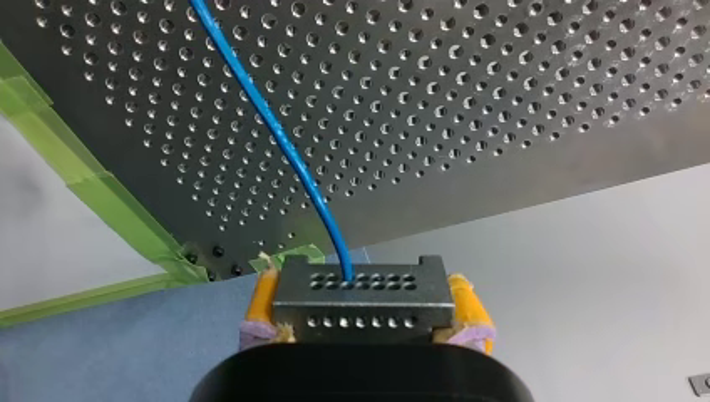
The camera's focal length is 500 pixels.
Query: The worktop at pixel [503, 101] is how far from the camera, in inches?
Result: 13.6 in
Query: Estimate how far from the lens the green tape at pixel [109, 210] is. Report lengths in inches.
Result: 17.0 in
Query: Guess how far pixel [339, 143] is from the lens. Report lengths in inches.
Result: 14.9 in
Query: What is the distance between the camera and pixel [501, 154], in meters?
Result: 0.379 m
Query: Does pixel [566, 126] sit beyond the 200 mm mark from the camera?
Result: Yes
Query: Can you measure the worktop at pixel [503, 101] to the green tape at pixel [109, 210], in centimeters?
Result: 33.1 cm
